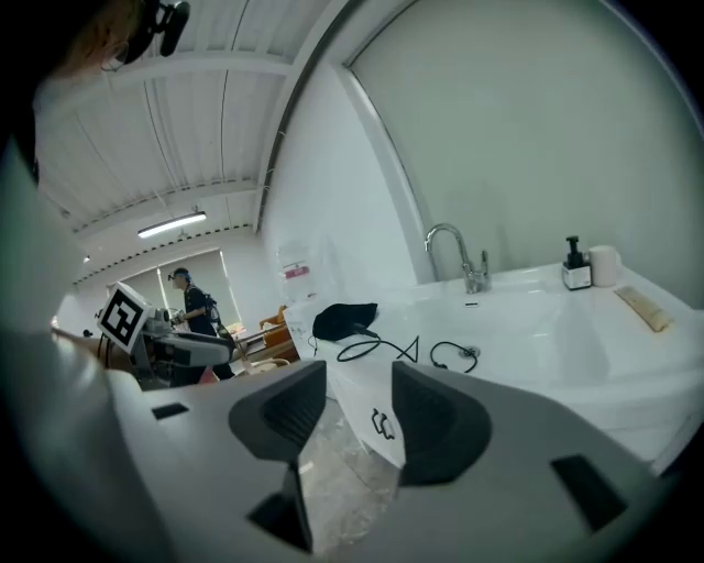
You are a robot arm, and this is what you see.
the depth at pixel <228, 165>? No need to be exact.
about 173cm

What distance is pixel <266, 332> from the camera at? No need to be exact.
about 190cm

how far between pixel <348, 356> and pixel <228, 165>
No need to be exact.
about 287cm

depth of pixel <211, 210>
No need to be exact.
about 248cm

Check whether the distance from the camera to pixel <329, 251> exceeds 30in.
yes

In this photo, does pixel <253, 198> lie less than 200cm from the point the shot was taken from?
no

